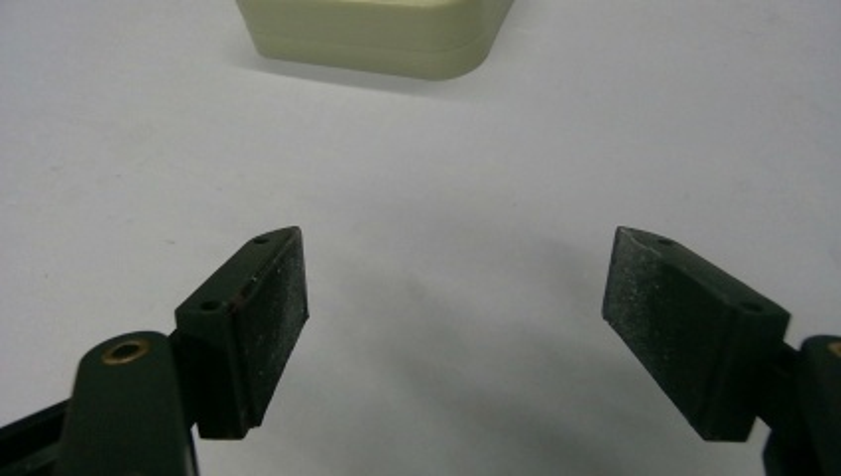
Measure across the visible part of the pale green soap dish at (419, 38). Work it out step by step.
Actual size ≈ 11.3 cm
Edge pixels: (254, 39), (492, 39)
Size in the image = 492 − 254 = 238 px
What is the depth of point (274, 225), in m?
0.160
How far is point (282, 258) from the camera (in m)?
0.086
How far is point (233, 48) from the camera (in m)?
0.226
